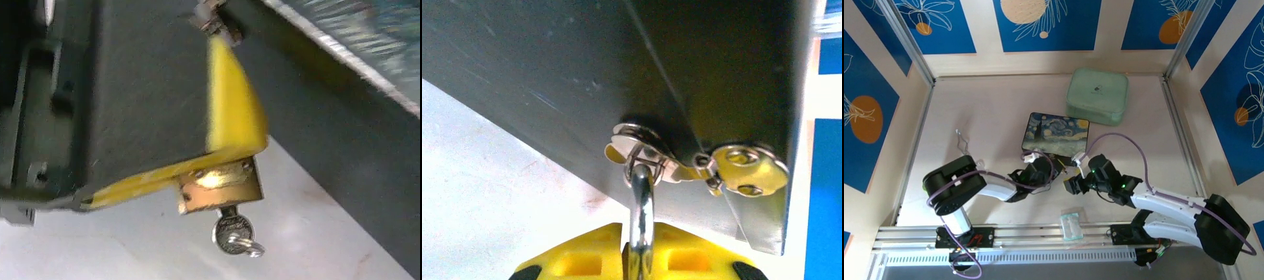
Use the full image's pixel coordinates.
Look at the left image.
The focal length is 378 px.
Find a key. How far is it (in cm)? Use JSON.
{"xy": [236, 233], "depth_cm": 12.8}
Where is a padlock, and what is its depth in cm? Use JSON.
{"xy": [218, 185], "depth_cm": 12.4}
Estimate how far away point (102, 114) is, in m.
0.09
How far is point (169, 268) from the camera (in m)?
0.17
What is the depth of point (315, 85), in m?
0.11
